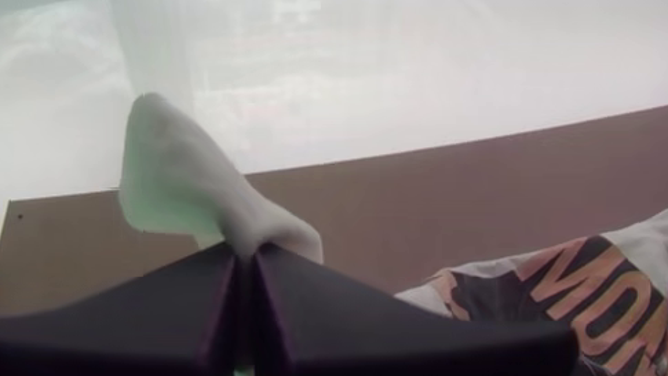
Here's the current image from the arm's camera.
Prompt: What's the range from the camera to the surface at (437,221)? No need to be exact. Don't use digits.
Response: fifty-one centimetres

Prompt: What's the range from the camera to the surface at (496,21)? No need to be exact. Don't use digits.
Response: sixty-five centimetres

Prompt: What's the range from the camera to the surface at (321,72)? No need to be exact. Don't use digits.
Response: sixty-five centimetres

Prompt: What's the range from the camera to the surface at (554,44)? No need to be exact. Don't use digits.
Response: seventy-one centimetres

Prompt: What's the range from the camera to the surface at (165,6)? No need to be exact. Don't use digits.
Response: fifty-two centimetres

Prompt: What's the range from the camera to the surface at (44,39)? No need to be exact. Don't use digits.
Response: fifty centimetres

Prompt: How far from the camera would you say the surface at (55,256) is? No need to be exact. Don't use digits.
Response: forty-four centimetres

